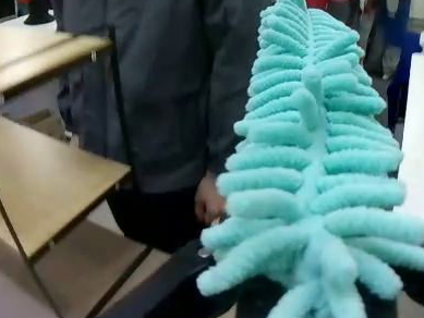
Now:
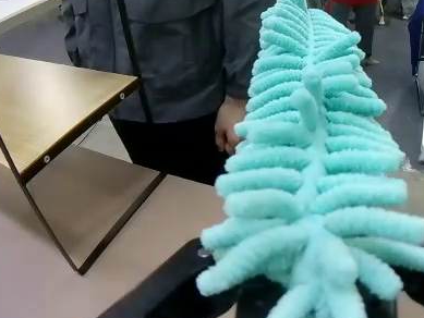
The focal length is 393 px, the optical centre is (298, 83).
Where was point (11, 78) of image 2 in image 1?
[10, 147]
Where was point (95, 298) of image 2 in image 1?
out of view
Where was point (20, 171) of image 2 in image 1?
[28, 254]
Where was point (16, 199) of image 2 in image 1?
[10, 258]
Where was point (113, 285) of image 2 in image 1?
out of view
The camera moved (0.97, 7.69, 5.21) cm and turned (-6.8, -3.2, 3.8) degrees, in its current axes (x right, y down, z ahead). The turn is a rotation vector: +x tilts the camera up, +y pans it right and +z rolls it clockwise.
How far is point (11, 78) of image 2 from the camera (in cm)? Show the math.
In image 1: (10, 147)
Lens distortion: too large to triangulate
Estimated depth ~ 47.7 cm
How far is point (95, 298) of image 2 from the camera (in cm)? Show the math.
In image 1: out of view, so can't triangulate
Estimated depth ~ 35.1 cm
